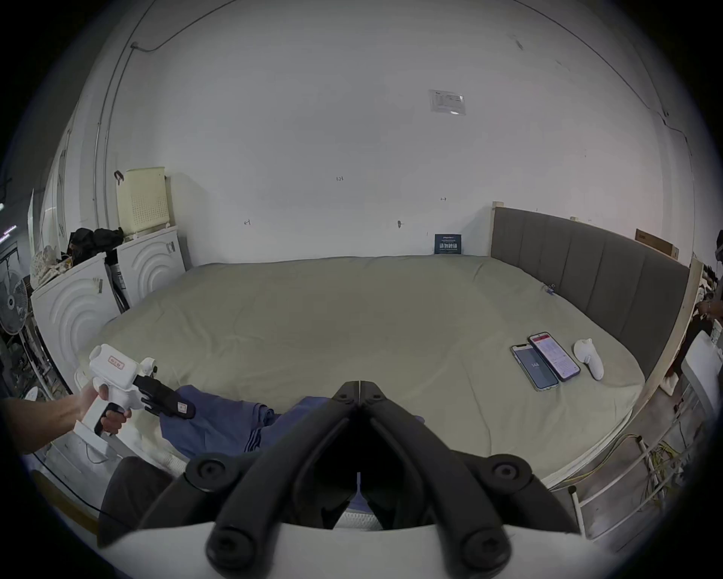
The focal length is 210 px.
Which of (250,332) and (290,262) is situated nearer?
(250,332)

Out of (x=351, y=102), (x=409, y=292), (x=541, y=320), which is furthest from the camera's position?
(x=351, y=102)

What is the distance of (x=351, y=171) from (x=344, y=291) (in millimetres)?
763

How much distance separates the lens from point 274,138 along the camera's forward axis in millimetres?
1025

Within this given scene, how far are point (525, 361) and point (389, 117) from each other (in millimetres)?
1315

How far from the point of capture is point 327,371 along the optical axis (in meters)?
0.41

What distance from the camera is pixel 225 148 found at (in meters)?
1.03

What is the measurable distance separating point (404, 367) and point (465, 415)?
158 millimetres

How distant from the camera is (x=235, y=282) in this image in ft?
3.01

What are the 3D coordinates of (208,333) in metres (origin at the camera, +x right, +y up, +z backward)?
(-0.460, -0.129, -0.526)

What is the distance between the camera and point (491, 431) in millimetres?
258

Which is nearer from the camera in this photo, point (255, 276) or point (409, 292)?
point (409, 292)

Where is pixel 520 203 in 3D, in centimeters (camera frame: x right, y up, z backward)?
(106.9, 58.0, -110.7)

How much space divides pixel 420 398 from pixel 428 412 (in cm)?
3.2

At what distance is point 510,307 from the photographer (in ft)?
1.90

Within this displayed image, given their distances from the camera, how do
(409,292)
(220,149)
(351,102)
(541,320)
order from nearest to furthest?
(541,320), (409,292), (351,102), (220,149)

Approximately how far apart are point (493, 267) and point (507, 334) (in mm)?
549

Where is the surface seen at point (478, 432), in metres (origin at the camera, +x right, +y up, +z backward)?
(0.188, -0.230, -0.263)

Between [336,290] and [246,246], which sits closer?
[336,290]

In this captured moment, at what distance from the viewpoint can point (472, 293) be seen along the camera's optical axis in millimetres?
699

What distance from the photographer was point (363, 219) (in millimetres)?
1223

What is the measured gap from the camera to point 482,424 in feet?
0.90

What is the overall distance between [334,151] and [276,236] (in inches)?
24.76
